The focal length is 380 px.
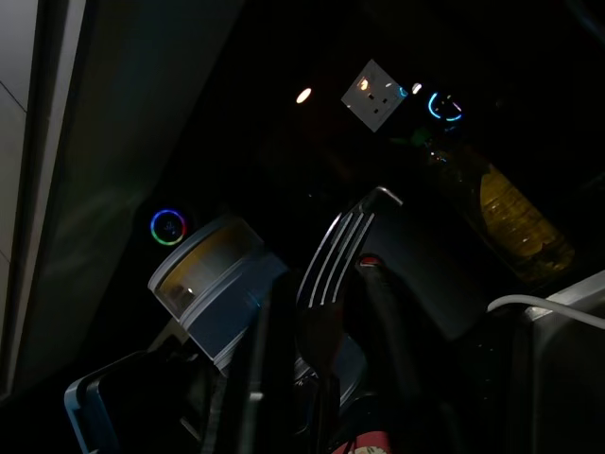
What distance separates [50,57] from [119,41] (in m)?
0.077

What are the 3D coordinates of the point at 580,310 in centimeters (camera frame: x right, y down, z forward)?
(32.1, 10.8, 43.3)

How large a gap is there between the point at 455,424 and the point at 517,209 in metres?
0.491

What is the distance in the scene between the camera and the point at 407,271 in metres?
0.527

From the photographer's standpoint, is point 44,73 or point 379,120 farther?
point 379,120

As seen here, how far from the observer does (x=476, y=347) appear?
0.473 meters

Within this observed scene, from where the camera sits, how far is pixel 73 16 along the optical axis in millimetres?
390

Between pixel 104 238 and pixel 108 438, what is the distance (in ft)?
2.321

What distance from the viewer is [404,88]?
1.869 ft

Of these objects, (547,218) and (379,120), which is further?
(379,120)

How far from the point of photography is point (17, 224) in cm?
62.6

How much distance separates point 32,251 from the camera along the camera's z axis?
652 millimetres

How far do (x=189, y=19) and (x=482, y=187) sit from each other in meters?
0.467

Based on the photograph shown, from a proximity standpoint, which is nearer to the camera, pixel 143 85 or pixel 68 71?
pixel 68 71

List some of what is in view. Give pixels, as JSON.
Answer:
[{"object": "fork", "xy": [340, 250]}]

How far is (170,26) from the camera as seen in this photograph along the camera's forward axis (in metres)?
0.504

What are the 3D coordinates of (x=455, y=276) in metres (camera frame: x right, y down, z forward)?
(0.212, 0.082, 0.527)

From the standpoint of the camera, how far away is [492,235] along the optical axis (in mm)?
524
